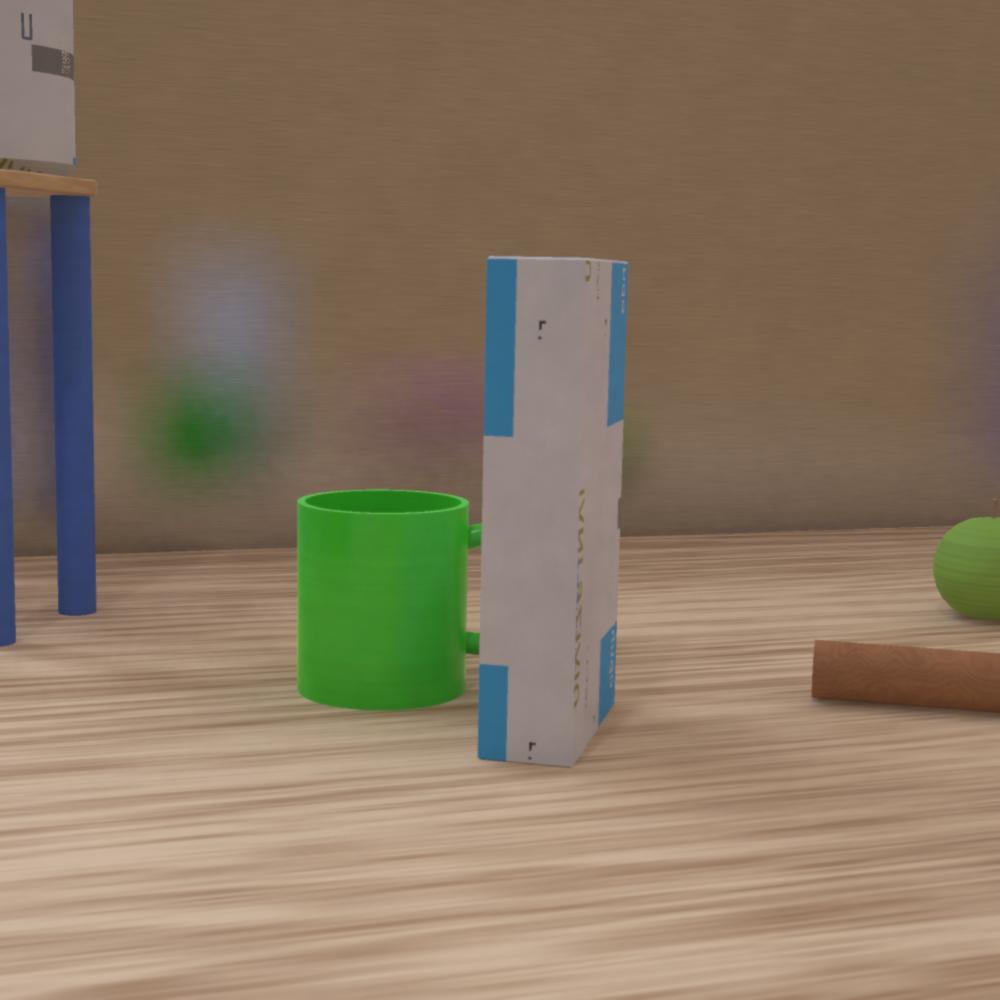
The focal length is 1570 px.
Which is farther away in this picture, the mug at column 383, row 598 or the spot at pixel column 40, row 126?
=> The spot at pixel column 40, row 126.
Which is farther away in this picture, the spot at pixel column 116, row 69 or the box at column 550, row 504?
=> The spot at pixel column 116, row 69.
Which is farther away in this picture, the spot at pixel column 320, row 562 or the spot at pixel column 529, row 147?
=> The spot at pixel column 529, row 147.
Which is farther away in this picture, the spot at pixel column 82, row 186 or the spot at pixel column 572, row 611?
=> The spot at pixel column 82, row 186.
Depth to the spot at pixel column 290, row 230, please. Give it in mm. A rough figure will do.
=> Around 995 mm.
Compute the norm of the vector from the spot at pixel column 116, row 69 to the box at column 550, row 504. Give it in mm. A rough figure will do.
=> Around 530 mm.
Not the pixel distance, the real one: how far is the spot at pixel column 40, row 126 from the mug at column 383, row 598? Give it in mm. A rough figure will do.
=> Around 291 mm.
